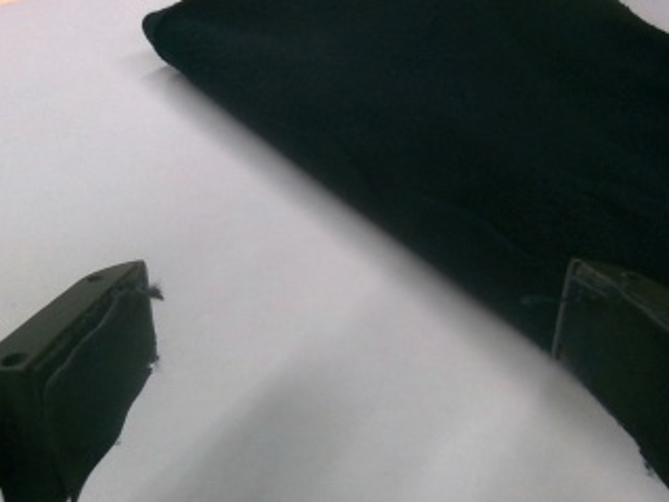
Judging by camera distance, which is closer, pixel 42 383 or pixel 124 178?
pixel 42 383

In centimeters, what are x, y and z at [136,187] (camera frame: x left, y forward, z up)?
(8.6, 19.3, 2.8)

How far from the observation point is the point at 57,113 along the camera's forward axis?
218mm

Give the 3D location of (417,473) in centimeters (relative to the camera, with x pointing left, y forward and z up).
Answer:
(-2.4, 13.2, -6.4)

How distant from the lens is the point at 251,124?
22.1 cm

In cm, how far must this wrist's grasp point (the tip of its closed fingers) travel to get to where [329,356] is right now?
4.8

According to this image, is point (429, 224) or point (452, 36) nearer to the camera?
point (429, 224)

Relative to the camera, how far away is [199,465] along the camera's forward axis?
0.414ft

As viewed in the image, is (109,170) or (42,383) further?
(109,170)

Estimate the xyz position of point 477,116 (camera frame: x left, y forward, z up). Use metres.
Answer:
(-0.068, 0.221, 0.065)

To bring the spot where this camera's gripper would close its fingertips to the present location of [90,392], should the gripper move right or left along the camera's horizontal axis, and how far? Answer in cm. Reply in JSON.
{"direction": "left", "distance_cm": 4.3}

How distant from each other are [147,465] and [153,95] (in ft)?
0.614

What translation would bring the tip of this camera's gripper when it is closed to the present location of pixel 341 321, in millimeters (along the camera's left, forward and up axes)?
(1, 48, -17)

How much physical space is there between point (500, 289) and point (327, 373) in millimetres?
72

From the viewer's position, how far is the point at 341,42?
248 mm

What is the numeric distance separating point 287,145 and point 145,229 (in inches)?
2.94

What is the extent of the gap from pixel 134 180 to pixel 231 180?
0.138 feet

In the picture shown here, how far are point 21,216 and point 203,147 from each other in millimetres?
82

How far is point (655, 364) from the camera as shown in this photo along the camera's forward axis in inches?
2.85

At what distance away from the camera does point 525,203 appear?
0.614ft

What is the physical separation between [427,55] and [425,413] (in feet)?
0.623

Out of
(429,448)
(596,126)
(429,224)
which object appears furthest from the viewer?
(596,126)

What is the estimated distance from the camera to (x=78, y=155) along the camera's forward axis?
201mm

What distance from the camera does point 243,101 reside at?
8.76 inches

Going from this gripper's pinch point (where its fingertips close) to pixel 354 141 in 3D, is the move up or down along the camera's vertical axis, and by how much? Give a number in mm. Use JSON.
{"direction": "up", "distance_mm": 56}

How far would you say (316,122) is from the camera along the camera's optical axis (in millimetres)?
209

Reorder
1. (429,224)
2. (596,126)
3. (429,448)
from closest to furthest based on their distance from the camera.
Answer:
1. (429,448)
2. (429,224)
3. (596,126)
